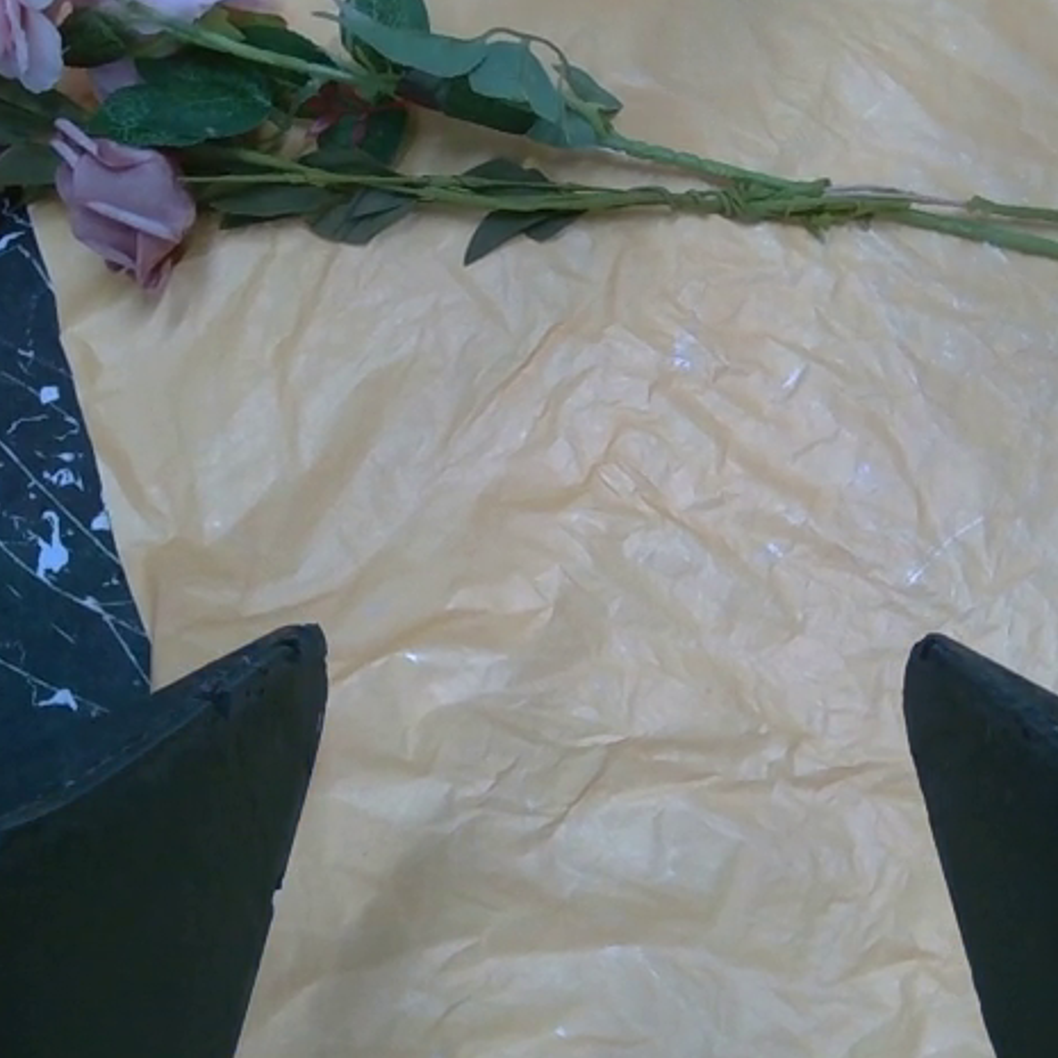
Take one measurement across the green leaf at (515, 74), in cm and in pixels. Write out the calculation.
Physical size ≈ 2.6 cm
Opposite edges: (483, 61), (559, 92)
Size in pixels = √((559 − 483)² + (92 − 61)²) = 82 px
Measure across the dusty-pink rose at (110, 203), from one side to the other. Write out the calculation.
Physical size ≈ 3.3 cm
Opposite edges: (91, 246), (136, 149)
Size in pixels = √((136 − 91)² + (246 − 149)²) = 107 px
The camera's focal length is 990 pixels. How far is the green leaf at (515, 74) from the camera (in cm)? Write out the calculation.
Depth = focal length × physical size / size in pixels = 990 × 2.6 / 82 = 31.4 cm
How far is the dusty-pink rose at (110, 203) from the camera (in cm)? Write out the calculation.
Depth = focal length × physical size / size in pixels = 990 × 3.3 / 107 = 30.5 cm
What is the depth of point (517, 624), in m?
0.31
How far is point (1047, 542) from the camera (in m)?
0.35
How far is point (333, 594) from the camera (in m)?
0.32
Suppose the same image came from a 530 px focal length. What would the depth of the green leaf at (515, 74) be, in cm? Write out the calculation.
Depth = focal length × physical size / size in pixels = 530 × 2.6 / 82 = 16.8 cm
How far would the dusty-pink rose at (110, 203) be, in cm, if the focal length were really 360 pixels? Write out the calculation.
Depth = focal length × physical size / size in pixels = 360 × 3.3 / 107 = 11.1 cm
